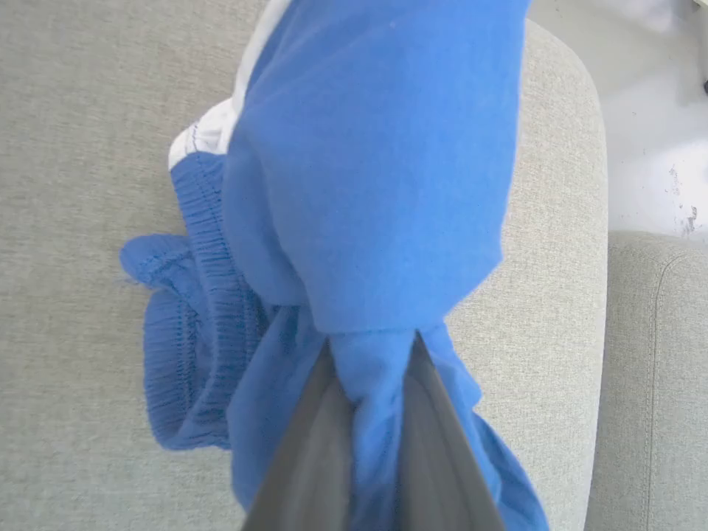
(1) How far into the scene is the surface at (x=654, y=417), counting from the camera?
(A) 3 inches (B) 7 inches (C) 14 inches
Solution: C
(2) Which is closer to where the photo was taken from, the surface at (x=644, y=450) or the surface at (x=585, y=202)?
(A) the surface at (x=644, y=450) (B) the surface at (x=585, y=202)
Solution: B
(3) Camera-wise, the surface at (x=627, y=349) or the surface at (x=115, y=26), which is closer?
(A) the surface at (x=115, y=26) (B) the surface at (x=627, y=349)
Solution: A
